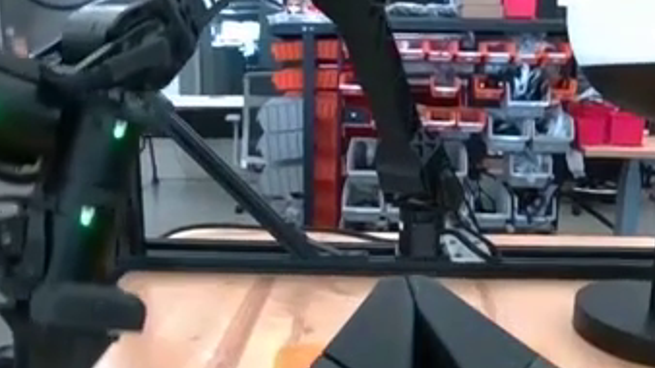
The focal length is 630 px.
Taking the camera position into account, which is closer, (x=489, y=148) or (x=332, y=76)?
(x=489, y=148)

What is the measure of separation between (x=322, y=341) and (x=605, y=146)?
1.97m

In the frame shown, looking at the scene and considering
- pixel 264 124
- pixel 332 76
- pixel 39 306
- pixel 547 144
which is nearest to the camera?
pixel 39 306

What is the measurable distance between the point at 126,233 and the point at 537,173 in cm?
179.8

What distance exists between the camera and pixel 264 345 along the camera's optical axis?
1.872 feet

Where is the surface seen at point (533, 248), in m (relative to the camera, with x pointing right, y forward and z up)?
(0.265, 0.794, -0.083)

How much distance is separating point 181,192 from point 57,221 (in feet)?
10.92

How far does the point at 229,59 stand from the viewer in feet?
15.56

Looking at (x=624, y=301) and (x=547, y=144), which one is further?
(x=547, y=144)

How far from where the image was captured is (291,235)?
755mm

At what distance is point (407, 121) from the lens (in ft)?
2.25

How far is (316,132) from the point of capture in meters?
2.59

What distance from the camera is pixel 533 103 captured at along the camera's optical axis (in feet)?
7.26

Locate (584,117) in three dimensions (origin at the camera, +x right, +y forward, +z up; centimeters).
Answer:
(94.7, 227.9, 24.6)

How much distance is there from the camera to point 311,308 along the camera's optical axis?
647 millimetres

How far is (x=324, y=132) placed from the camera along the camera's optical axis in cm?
257.3

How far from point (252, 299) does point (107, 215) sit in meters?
0.32

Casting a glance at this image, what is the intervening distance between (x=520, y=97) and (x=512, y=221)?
1.467ft

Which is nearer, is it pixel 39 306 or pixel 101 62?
pixel 39 306

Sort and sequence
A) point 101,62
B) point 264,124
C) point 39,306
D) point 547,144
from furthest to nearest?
point 264,124
point 547,144
point 101,62
point 39,306

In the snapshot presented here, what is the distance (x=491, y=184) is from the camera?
2.32 metres

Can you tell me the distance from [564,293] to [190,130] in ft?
1.51

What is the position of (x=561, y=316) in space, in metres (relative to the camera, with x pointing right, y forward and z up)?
(0.239, 0.631, -0.136)
